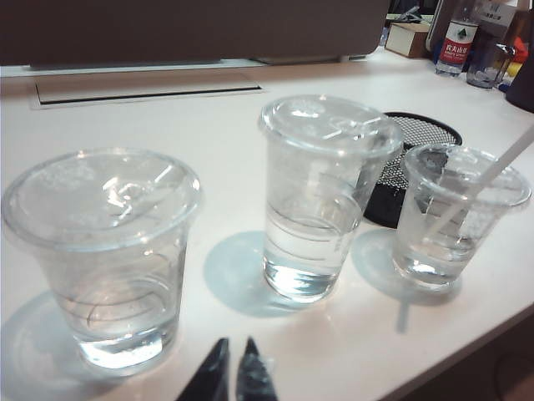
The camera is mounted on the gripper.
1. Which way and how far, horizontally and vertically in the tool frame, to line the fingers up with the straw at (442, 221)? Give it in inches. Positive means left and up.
-5.4, -3.0
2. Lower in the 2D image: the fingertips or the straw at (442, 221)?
the fingertips
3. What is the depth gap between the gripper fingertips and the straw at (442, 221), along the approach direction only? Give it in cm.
18.5
